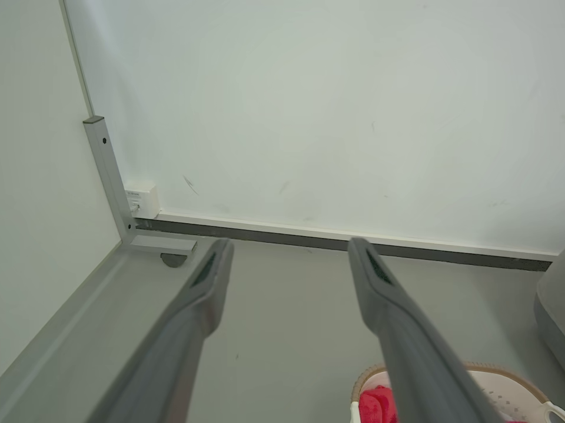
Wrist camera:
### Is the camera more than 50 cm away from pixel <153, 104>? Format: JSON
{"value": true}

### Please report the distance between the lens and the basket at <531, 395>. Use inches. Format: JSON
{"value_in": 15.4}

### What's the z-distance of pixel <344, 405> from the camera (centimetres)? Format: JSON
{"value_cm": 50.0}

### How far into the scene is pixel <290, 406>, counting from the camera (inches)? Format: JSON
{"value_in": 19.5}

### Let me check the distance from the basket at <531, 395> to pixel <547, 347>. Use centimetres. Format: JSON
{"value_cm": 33.4}

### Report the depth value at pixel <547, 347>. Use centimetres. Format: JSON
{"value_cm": 61.7}

